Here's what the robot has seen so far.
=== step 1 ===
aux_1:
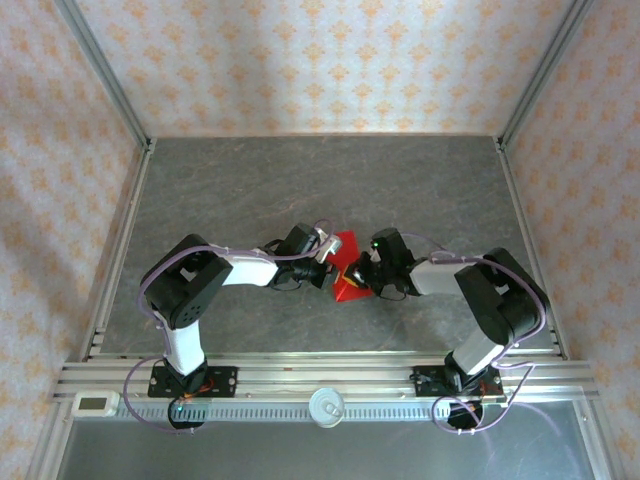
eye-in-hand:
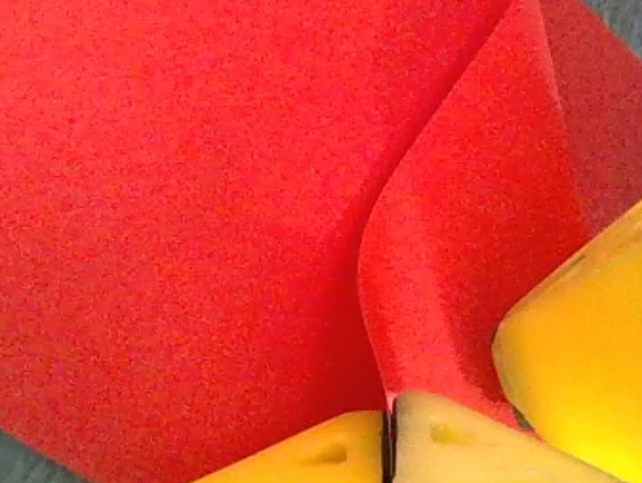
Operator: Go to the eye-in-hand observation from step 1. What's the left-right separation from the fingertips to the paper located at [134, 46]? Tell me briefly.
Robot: 3.2 cm to the left or so.
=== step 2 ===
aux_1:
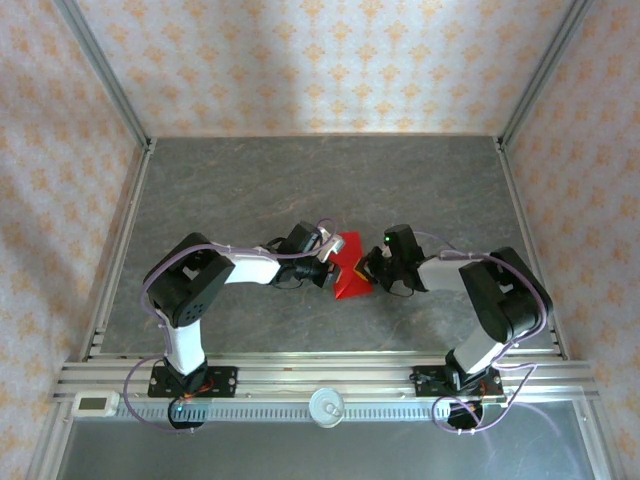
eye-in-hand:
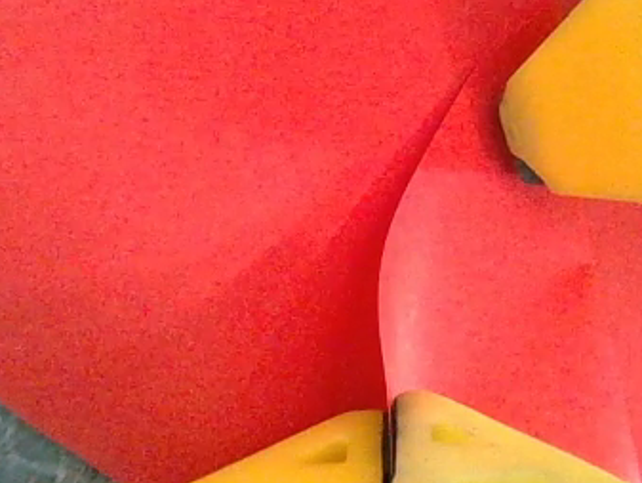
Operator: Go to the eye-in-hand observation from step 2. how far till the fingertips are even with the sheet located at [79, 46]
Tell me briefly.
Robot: Estimated 1.2 cm.
